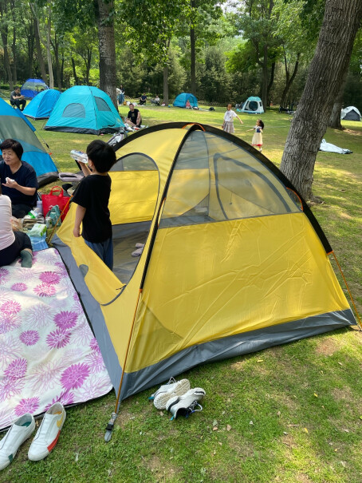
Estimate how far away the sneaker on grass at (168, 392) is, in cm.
230.5
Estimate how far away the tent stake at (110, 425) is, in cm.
209.4
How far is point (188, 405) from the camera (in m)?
2.23
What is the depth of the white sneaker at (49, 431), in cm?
201.4
